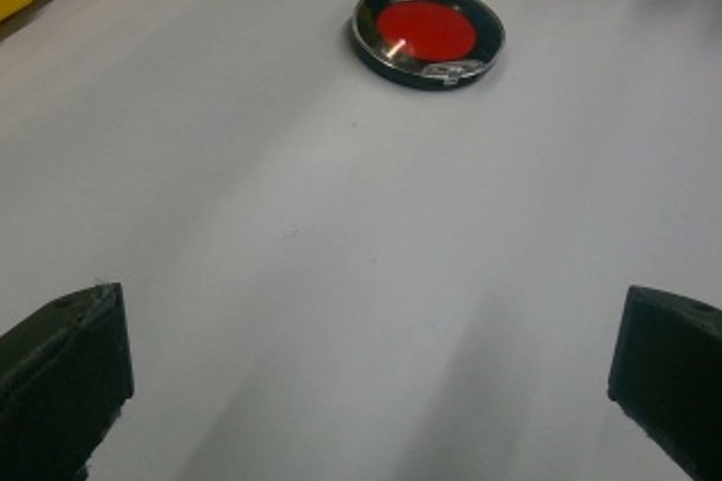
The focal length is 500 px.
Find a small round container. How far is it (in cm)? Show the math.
Location: (427, 37)
Opposite edges: (354, 43), (502, 43)
Apparent span = 502 - 354 = 148 px
Real span: about 6.1 cm
Depth = focal length * real span / apparent span = 500 * 6.1 / 148 = 20.6 cm
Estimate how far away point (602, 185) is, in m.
0.176
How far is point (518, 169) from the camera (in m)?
0.177
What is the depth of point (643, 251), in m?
0.162
